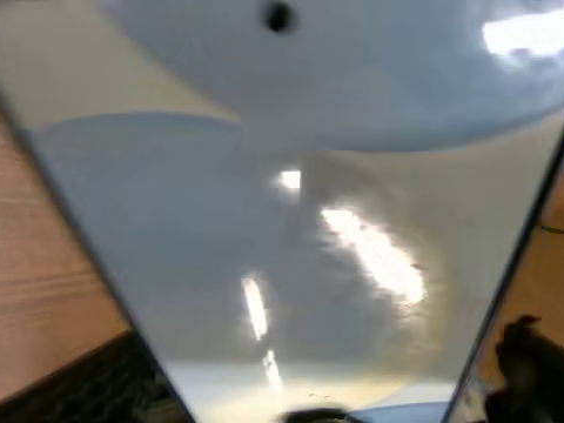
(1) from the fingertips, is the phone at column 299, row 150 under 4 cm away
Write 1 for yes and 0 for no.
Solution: 0
